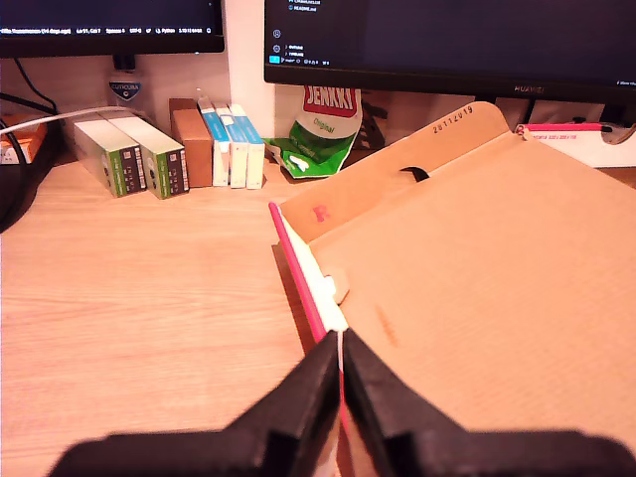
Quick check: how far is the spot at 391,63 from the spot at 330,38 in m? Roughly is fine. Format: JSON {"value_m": 0.07}
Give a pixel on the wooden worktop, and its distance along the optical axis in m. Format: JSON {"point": [140, 288], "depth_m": 0.33}
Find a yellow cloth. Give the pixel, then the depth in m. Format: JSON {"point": null, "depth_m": null}
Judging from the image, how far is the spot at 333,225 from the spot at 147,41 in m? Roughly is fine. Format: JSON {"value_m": 0.28}
